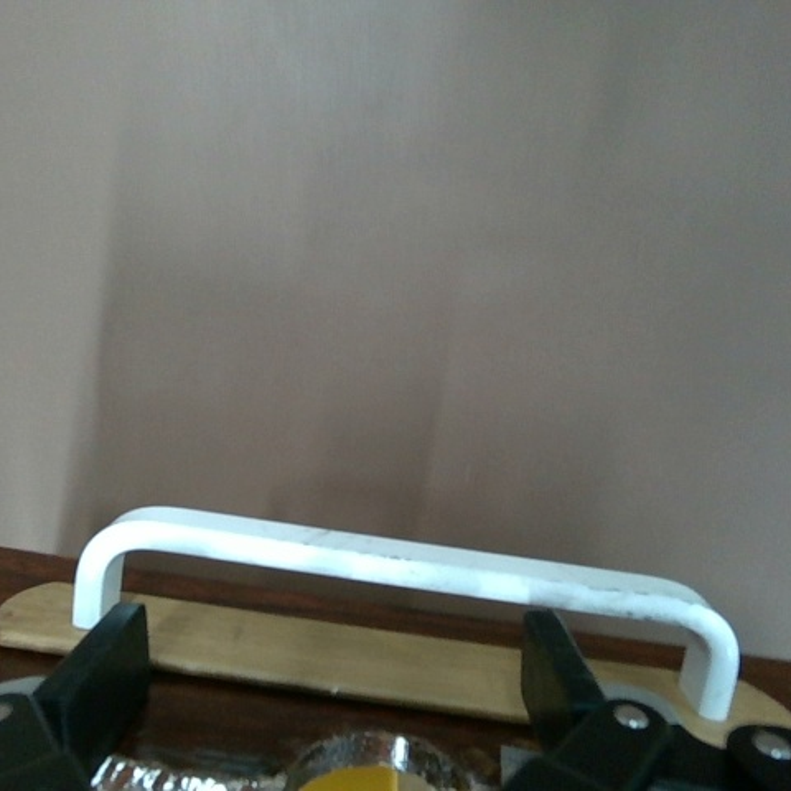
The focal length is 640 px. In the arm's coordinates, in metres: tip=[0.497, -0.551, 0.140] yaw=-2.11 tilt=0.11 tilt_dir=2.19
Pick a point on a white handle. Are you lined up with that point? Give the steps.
White handle: at (402, 569)
Where the gripper would land: (366, 471)
Error right in the picture ~ 0.017 m
Error up in the picture ~ 0.022 m, ignoring height (the point only appears below the landing spot because of the viewpoint)
Picture right, in the arm's axes = (cos(yaw), sin(yaw)) = (cos(-2.11), sin(-2.11)) = (-0.513, -0.858)
Picture up, in the arm's axes = (-sin(yaw), cos(yaw)) = (0.858, -0.513)
Move = error right * picture right + error up * picture up = 0.017 * (-0.513, -0.858) + 0.022 * (0.858, -0.513) = (0.010, -0.026) m
New position = tip + move = (0.497, -0.551) + (0.010, -0.026) = (0.507, -0.577) m
Length of the move = sqrt(0.010**2 + (-0.026)**2) = 0.028 m
Lined up (within 0.02 m)? 0.028 >= 0.02, so no
